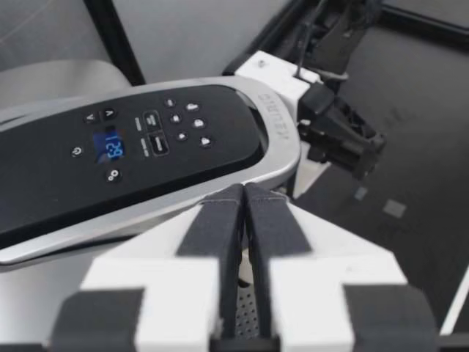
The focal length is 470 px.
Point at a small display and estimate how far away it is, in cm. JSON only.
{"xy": [110, 148], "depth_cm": 29.2}
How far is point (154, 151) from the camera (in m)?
0.29
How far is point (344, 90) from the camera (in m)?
0.67
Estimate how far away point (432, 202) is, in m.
0.57
